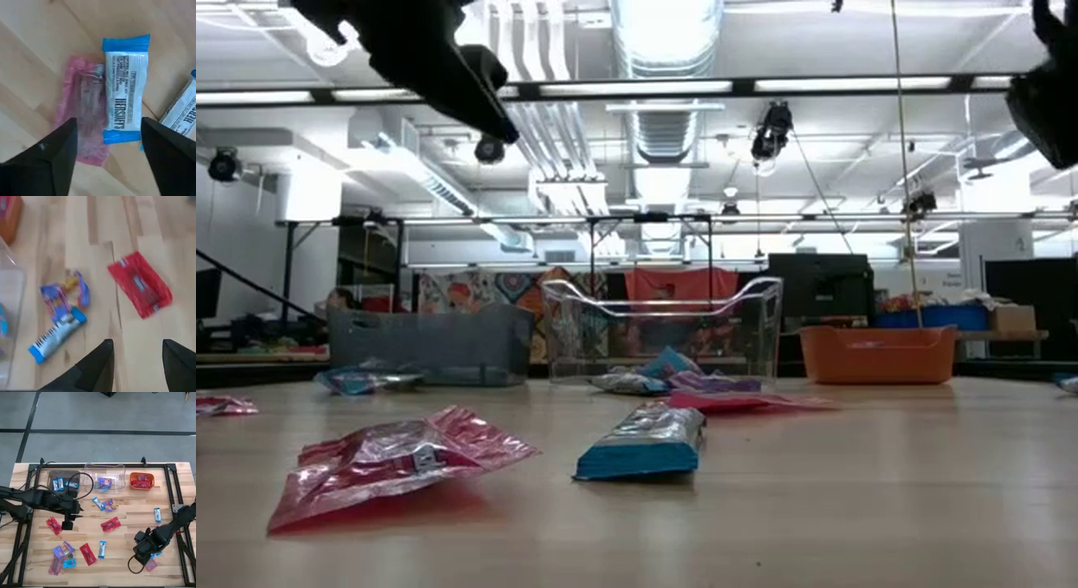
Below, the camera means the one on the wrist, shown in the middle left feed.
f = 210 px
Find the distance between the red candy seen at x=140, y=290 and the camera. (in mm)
Around 319 mm.

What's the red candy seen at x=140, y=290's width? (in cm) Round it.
It's about 6 cm across.

